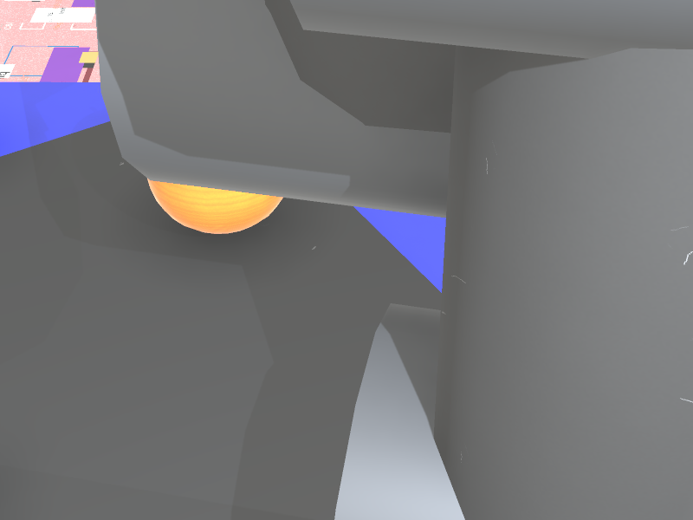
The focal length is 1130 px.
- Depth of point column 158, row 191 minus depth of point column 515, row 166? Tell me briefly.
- My estimate is 43.3 cm.
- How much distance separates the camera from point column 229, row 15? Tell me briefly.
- 26.2 cm.
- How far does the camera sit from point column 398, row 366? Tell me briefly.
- 27.1 cm or so.
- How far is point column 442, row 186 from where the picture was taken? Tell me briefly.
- Looks like 28.1 cm.
